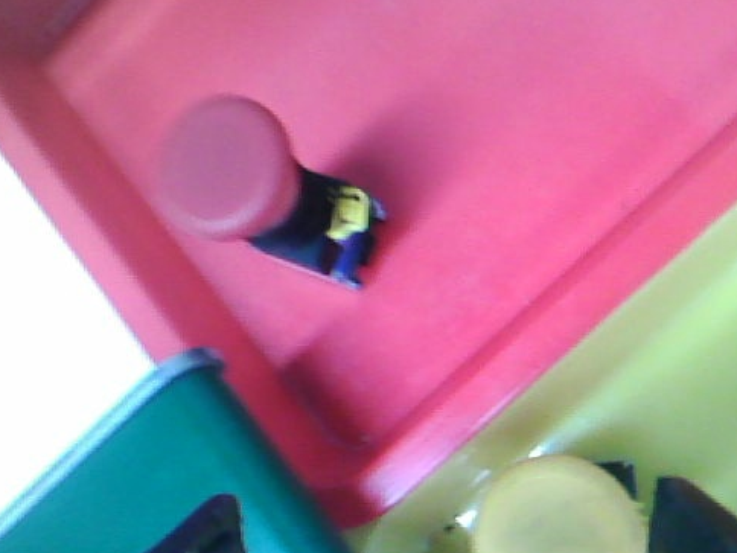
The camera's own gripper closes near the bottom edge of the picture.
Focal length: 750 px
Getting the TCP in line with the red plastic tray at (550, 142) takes 3.4 cm to the right and 4.4 cm up.
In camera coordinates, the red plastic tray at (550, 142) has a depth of 25.5 cm.
